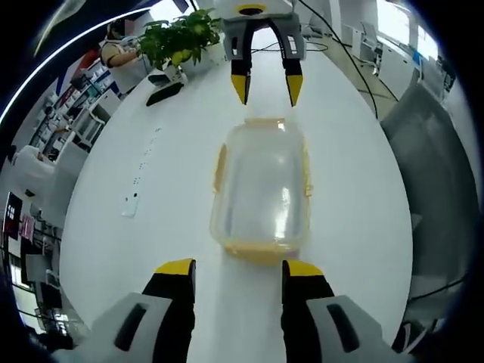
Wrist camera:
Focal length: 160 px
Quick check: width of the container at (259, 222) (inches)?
6.2 inches
